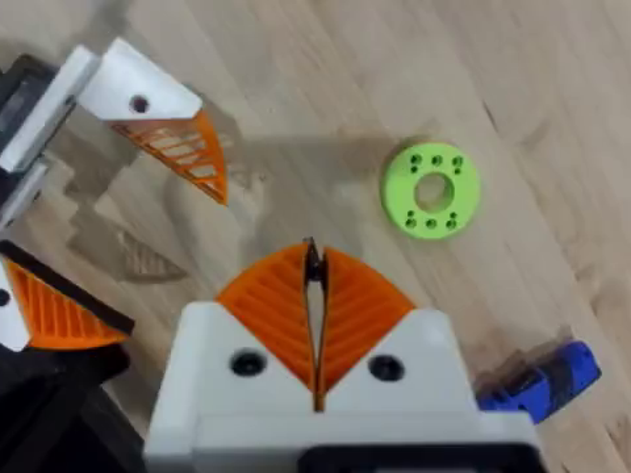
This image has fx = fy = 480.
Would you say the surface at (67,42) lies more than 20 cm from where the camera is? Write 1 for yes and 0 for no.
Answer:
1
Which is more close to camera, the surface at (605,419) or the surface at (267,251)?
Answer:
the surface at (267,251)
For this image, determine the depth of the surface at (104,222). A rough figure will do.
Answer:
about 43 cm
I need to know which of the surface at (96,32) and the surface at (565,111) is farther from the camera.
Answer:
the surface at (565,111)
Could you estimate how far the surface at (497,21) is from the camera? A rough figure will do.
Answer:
about 44 cm
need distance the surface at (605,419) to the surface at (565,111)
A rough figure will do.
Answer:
about 36 cm
